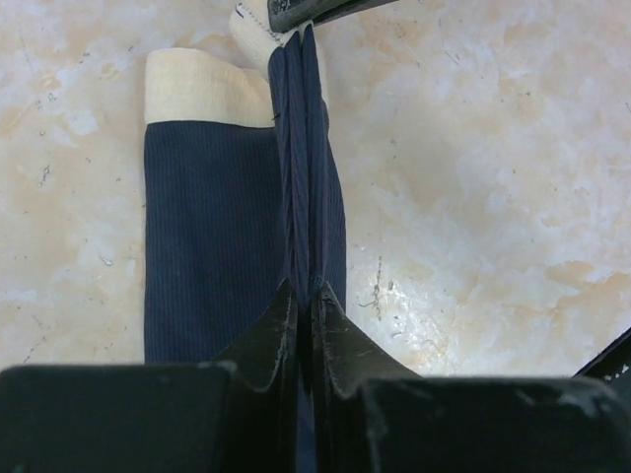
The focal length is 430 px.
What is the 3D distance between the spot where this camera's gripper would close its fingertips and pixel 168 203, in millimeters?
93

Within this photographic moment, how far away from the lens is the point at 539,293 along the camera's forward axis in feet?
0.76

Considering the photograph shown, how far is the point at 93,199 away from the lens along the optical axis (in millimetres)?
202

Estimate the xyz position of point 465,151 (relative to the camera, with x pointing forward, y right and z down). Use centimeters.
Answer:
(23.9, 8.4, -4.8)

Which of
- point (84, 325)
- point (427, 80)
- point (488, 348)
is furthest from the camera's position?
point (427, 80)

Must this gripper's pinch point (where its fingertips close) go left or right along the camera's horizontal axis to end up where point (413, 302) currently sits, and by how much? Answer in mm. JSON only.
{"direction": "right", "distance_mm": 54}

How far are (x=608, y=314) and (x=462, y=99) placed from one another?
0.475 feet

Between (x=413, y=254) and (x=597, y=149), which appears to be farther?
(x=597, y=149)

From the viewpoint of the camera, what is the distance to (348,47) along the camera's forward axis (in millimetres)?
239

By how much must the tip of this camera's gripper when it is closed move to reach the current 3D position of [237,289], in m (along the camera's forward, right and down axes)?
(0.055, -0.034, 0.006)

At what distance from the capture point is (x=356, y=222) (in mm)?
222

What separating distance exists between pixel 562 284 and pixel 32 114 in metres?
0.29

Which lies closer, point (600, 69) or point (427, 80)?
point (427, 80)

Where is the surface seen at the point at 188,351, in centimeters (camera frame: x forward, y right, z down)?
(19.4, -5.8, 5.3)

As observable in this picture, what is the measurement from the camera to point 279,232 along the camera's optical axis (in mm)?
210

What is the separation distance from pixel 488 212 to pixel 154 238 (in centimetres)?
17.5

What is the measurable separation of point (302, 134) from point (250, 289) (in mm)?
85

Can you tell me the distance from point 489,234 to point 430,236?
0.03m

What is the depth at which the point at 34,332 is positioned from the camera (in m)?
0.19

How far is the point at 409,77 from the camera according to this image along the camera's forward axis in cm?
24.2

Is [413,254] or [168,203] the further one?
[413,254]

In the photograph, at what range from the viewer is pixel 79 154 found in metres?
0.20

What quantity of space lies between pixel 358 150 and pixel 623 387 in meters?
0.19

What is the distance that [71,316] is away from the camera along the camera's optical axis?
7.54 inches

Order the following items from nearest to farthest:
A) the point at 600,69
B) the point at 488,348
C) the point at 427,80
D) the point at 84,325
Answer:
1. the point at 84,325
2. the point at 488,348
3. the point at 427,80
4. the point at 600,69

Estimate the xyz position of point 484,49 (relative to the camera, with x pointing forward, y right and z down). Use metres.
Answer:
(0.253, 0.100, -0.111)

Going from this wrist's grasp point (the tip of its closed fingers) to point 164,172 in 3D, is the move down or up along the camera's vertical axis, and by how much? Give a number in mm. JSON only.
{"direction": "up", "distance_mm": 50}
